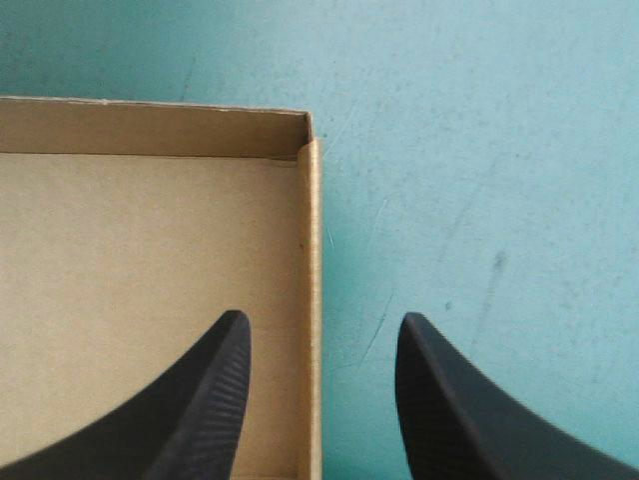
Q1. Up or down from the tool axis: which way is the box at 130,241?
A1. It's down in the gripper's frame.

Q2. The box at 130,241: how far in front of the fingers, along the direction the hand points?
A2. I'd say 13.2 cm.

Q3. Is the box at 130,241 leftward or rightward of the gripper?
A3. I'd say left.

